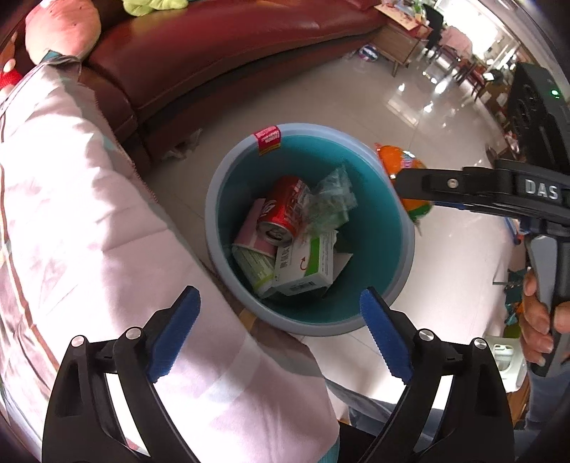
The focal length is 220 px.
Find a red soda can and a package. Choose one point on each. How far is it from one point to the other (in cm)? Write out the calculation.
Red soda can: pixel (280, 220), depth ≈ 27.6 cm
Package: pixel (303, 267), depth ≈ 26.0 cm
Gap across the image ≈ 6.3 cm
Depth gap = 27.6 - 26.0 = 1.6 cm
Straight-line distance = √(gap across the image² + depth gap²) = √(6.3² + 1.6²) = 6.5 cm
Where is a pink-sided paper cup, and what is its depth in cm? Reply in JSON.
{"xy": [248, 238], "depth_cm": 31.3}
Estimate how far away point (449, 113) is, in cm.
134.7
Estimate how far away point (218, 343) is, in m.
0.107
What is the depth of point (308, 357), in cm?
17.1
